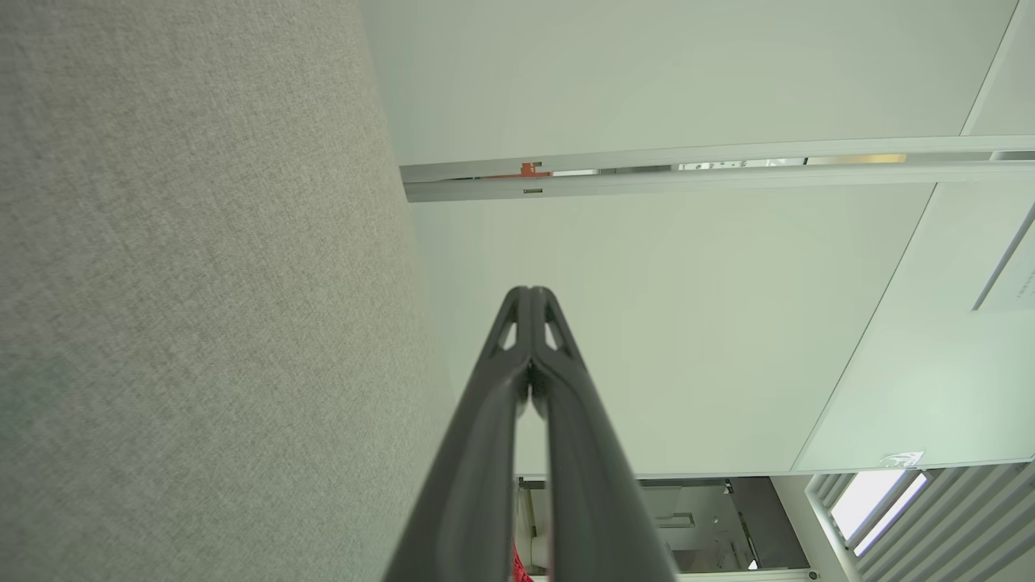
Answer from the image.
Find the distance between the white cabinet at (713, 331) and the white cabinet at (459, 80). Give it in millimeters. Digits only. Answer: 727
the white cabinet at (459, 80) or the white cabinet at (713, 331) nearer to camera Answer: white cabinet at (459, 80)
